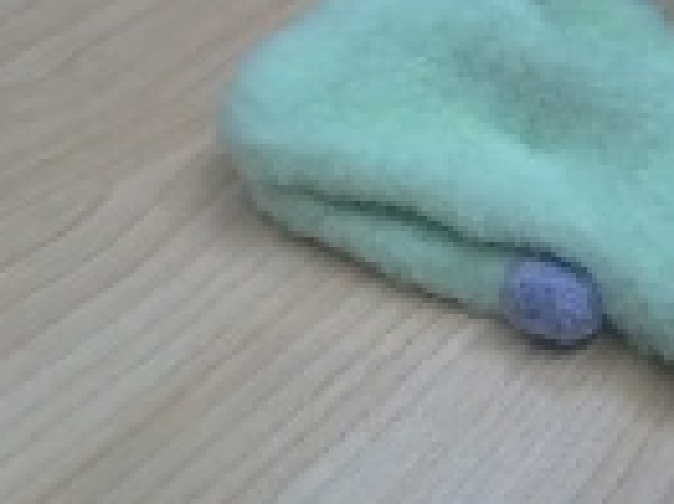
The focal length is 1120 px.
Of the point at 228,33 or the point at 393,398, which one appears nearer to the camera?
the point at 393,398

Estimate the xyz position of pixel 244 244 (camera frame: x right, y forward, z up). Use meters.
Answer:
(-0.017, 0.203, 0.002)

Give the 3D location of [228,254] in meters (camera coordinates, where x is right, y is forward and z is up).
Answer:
(-0.019, 0.201, 0.000)

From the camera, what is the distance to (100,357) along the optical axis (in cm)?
18.5

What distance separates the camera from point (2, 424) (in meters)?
0.18

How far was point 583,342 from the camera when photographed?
178 mm

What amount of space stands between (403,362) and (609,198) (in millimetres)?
41

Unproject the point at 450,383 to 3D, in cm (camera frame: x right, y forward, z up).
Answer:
(1.7, 17.5, -2.0)

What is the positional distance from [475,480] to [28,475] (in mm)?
65

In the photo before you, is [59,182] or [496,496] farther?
[59,182]

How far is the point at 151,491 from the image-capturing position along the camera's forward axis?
16.4 cm

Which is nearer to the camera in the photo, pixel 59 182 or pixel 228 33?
pixel 59 182

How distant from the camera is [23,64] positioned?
259mm

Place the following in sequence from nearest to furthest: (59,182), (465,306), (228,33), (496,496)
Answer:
1. (496,496)
2. (465,306)
3. (59,182)
4. (228,33)

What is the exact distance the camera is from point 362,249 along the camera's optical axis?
194 millimetres

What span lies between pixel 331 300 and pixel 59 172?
6.9cm

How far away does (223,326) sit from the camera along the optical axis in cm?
18.8

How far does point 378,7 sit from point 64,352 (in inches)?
3.28

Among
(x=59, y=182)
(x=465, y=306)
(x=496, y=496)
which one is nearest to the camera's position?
(x=496, y=496)

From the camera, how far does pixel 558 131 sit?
0.19 metres

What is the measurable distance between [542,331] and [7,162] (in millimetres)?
118

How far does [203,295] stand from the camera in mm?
194

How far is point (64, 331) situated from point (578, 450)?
86mm
